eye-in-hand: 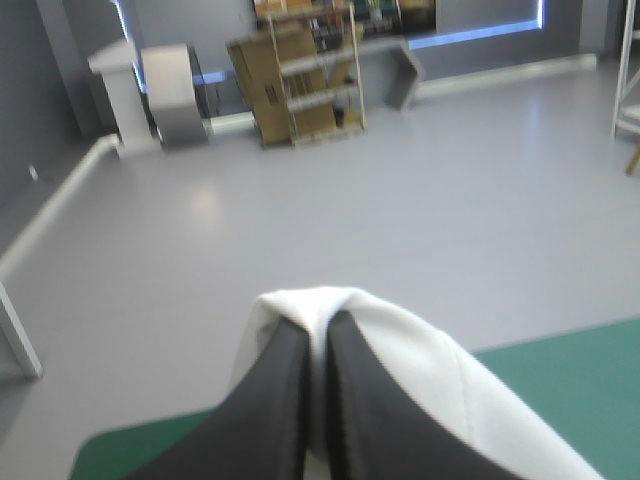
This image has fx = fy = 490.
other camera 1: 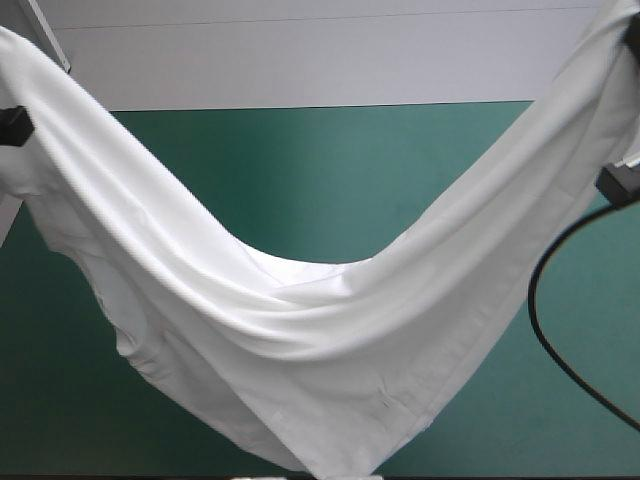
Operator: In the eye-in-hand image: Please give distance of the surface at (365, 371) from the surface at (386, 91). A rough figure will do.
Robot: It comes to 18 ft.
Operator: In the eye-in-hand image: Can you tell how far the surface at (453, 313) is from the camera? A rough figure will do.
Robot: Roughly 6 ft from the viewpoint.
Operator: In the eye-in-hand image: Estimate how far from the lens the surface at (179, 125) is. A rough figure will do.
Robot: Looks like 16 ft.
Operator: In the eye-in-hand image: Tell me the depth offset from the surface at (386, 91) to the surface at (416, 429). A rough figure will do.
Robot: Around -18 ft, I think.
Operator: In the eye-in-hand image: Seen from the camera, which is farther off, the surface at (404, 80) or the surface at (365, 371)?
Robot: The surface at (404, 80) lies farther out.
